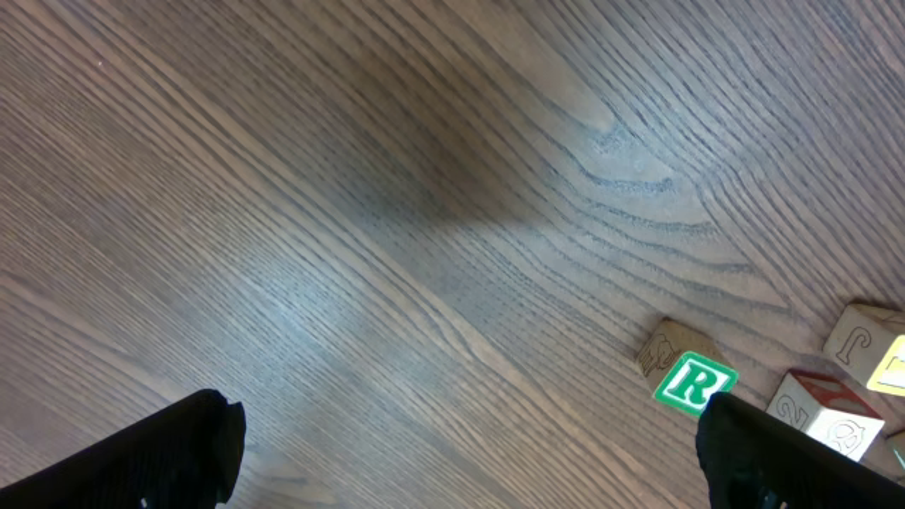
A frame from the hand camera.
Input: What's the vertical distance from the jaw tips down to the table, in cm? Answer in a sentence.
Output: To bring its tips level with the table, the hand must descend 14.3 cm.
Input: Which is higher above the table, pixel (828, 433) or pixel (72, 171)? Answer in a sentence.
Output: Of pixel (828, 433) and pixel (72, 171), pixel (828, 433) is higher.
